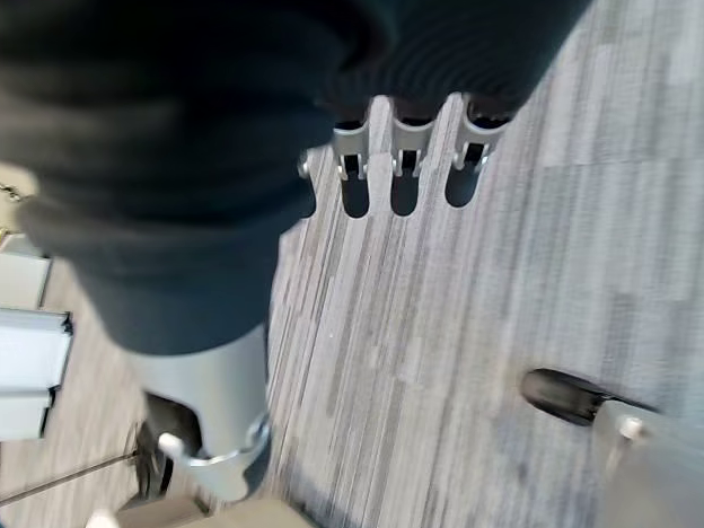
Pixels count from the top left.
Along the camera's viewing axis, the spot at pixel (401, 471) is 71.1 cm out.
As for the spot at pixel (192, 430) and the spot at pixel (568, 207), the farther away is the spot at pixel (568, 207).
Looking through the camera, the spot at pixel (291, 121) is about 5.8 cm away.
